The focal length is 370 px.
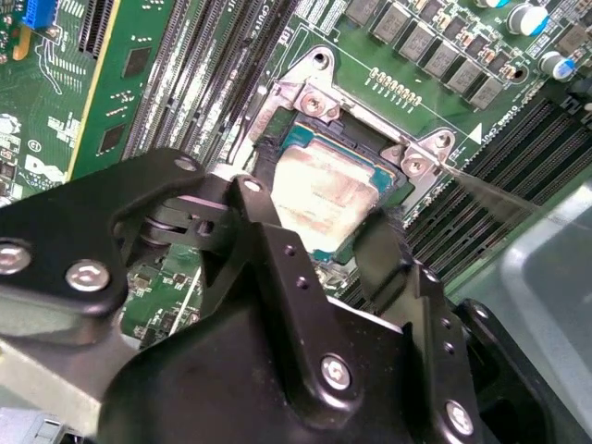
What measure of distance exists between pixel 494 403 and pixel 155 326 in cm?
17.8

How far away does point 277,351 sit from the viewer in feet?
0.222

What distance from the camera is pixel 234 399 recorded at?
5.7 centimetres

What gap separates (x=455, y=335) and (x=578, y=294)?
7.9 centimetres

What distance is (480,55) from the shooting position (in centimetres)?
12.3

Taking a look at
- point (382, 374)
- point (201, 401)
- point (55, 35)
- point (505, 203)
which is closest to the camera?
point (201, 401)

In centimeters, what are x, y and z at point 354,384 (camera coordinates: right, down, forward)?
(1.0, 2.8, 6.3)

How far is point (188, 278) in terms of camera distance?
19.0 centimetres

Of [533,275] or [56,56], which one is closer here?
[56,56]

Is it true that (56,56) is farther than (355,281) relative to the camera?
No

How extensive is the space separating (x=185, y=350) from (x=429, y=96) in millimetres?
118

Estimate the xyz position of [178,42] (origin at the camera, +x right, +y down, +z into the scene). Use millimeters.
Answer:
(-38, -59, 121)

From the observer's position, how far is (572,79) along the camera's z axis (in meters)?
0.120

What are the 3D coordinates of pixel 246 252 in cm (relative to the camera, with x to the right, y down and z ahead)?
(-1.2, 0.8, 9.0)

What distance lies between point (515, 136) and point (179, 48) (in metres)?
0.125

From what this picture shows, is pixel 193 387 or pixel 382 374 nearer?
pixel 193 387

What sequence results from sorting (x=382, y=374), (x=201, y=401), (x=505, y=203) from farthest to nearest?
(x=505, y=203) → (x=382, y=374) → (x=201, y=401)

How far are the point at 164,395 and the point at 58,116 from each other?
0.132 metres

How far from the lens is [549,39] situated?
12.0 cm

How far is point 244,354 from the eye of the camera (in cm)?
6.5

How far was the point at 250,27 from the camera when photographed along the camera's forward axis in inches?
4.71

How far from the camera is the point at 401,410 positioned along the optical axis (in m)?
0.072

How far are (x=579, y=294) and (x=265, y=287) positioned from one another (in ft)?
0.422
